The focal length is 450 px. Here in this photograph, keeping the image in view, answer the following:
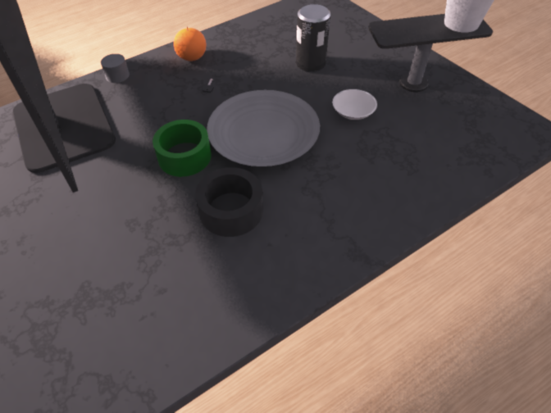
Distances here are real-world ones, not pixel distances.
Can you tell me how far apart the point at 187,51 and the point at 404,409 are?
3.609 feet

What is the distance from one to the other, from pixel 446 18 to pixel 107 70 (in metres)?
0.68

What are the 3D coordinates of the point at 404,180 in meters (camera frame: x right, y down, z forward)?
(0.223, -0.045, 0.791)

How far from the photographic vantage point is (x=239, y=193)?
30.44 inches

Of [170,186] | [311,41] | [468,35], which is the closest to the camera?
[170,186]

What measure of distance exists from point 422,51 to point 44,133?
2.278ft

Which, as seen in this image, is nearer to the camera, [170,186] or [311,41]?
[170,186]

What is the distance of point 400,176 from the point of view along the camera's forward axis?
79.7 cm

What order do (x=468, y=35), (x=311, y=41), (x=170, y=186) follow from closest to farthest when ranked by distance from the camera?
(x=170, y=186) < (x=468, y=35) < (x=311, y=41)

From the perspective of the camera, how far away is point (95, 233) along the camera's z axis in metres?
0.72

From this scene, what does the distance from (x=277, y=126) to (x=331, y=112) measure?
11.6 cm

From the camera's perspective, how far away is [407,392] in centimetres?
129.9

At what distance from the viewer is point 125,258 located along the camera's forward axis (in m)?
0.69

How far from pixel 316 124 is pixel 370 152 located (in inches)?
4.40

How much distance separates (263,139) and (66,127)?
0.39 metres

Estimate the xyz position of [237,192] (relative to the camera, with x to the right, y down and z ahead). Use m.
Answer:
(-0.066, -0.023, 0.772)

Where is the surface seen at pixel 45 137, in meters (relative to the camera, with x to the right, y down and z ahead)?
(-0.285, -0.086, 0.543)

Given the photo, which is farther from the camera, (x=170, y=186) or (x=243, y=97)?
(x=243, y=97)

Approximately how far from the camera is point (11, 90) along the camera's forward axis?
2.17 m

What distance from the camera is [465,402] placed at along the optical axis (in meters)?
1.28

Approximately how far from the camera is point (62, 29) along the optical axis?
8.244 feet

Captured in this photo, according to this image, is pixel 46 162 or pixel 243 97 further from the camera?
pixel 243 97

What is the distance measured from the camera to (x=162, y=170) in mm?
806
